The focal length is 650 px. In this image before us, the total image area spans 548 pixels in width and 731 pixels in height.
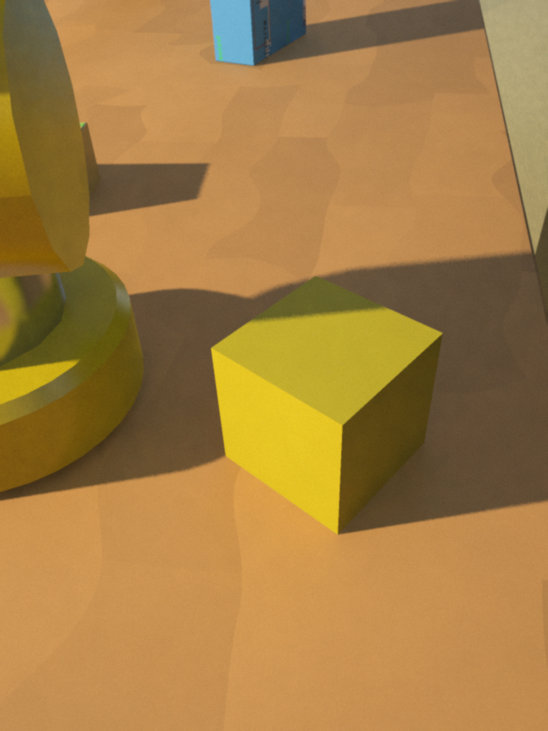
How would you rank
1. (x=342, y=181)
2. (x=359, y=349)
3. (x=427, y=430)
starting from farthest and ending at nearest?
(x=342, y=181)
(x=427, y=430)
(x=359, y=349)

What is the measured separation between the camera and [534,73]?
268.7cm

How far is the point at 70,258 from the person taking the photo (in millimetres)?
186

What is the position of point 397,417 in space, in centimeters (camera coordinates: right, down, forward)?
(3.6, 1.5, 18.8)

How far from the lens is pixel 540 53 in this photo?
9.434ft

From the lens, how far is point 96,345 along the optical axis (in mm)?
207

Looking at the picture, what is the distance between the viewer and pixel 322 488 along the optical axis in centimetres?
18.4

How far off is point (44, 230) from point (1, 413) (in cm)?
5.8

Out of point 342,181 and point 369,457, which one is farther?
point 342,181

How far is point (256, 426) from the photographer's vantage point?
0.627ft

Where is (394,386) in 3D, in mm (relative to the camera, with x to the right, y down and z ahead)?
(33, 6, 176)

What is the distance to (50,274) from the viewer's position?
0.689 ft

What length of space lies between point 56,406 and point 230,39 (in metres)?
0.419

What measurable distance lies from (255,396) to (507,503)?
8.5cm

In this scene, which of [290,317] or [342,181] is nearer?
[290,317]

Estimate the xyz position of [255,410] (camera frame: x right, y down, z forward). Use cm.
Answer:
(-0.5, 1.3, 18.7)

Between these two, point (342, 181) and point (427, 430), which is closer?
point (427, 430)

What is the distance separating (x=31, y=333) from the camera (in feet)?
0.670

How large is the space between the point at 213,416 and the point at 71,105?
0.112m

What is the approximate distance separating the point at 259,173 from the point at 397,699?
29.2 cm

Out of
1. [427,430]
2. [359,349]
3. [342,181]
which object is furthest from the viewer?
[342,181]

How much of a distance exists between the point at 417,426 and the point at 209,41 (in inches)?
19.32

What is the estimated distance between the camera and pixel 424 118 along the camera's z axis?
0.425m
